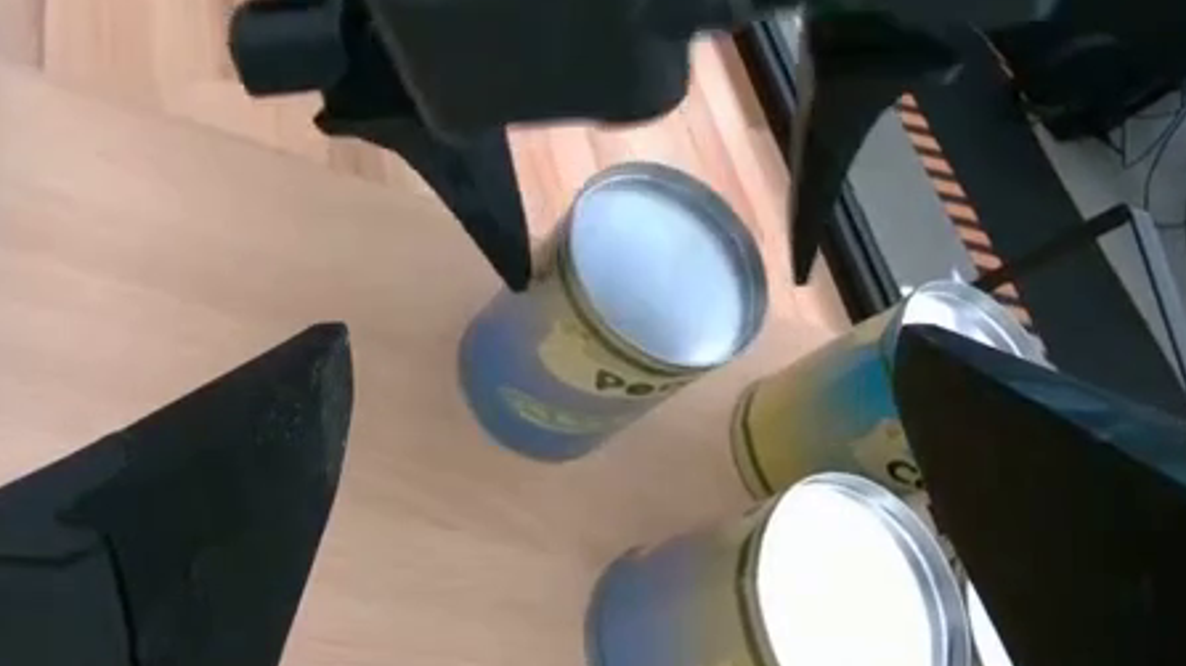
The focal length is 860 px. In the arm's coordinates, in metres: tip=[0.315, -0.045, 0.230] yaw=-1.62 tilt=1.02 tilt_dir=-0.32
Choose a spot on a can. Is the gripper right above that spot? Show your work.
Can: at (635, 311)
Spot straight below the gripper: (333, 614)
Offset right in the picture ~ 0.055 m
Offset up in the picture ~ 0.065 m
Picture right, in the arm's axes = (cos(yaw), sin(yaw)) = (cos(-1.62), sin(-1.62)) = (-0.049, -0.999)
Picture up, in the arm's axes = (-sin(yaw), cos(yaw)) = (0.999, -0.049)
Move = offset right * picture right + offset up * picture up = 0.055 * (-0.049, -0.999) + 0.065 * (0.999, -0.049) = (0.062, -0.058) m
Target = tip + move = (0.315, -0.045) + (0.062, -0.058) = (0.377, -0.103) m
Length of the move = sqrt(0.062**2 + (-0.058)**2) = 0.085 m
Lined up (within 0.02 m)? 0.085 >= 0.02, so no
